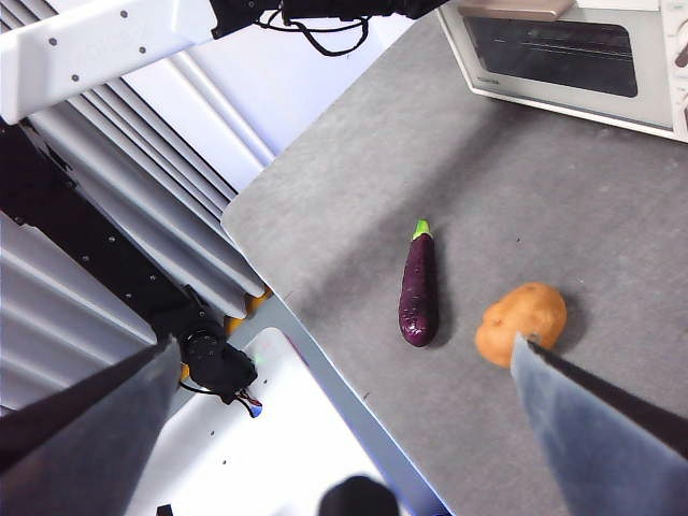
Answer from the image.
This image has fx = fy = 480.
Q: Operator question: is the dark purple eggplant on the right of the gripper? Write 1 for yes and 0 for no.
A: 1
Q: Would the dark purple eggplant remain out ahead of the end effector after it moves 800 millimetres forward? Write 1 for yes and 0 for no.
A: 0
